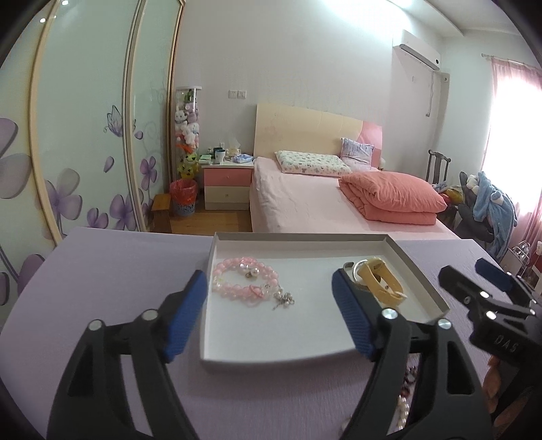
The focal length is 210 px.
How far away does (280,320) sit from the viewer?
0.749ft

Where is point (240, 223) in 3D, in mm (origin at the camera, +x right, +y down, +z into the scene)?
(-256, 23, 1793)

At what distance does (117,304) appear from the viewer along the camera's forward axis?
201 mm

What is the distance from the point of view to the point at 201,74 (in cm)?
158.0

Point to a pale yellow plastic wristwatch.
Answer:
(383,283)

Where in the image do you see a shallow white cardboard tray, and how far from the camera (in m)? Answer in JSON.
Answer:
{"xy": [415, 272], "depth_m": 0.280}

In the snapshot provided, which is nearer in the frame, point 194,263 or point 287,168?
point 194,263

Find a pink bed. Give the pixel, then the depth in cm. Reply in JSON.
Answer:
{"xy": [305, 200], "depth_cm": 129.5}

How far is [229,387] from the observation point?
0.148m

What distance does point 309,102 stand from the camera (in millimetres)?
1881

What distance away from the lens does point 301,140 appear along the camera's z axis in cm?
199.9

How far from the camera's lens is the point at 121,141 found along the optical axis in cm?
99.0

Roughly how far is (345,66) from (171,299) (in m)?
2.507

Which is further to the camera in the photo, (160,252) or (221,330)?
(160,252)

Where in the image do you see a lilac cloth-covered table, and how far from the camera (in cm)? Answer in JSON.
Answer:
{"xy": [102, 271], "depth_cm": 24.0}

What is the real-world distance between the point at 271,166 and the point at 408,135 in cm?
198.5

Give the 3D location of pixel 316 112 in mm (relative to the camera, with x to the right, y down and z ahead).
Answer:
(477, -1109, 1890)

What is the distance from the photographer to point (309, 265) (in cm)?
32.0

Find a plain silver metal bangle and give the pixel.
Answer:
(355,269)

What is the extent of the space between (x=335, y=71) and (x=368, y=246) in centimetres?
219.0

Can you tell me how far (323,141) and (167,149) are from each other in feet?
5.277

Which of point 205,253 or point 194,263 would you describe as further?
point 205,253
